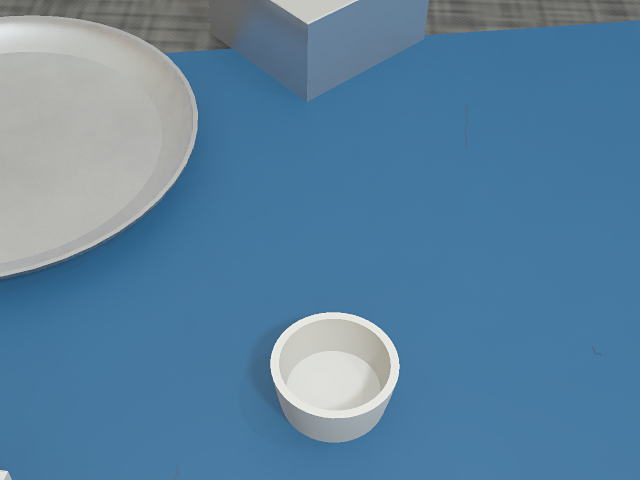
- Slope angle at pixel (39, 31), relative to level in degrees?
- 34 deg
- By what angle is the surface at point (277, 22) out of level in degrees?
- 90 deg
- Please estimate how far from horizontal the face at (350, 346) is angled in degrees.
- 81 deg
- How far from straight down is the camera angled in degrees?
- 44 deg
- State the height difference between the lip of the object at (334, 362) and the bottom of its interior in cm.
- 1.3 cm
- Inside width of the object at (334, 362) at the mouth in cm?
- 3.1 cm
